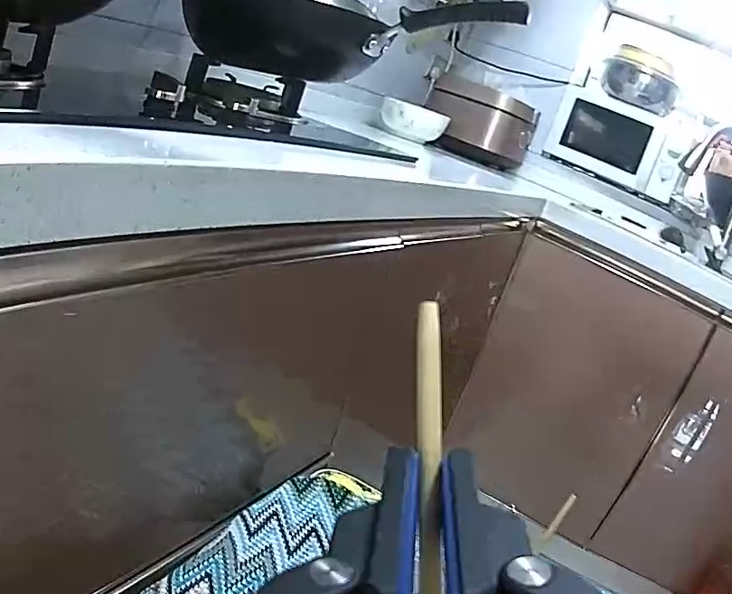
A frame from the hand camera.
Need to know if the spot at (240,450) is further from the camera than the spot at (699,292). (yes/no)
no
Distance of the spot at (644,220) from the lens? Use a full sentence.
From the viewpoint of this photo, the spot at (644,220) is 1486 mm away.
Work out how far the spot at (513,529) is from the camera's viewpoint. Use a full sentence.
The camera sees the spot at (513,529) at a depth of 91 mm.
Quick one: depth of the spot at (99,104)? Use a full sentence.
The spot at (99,104) is at a depth of 811 mm.
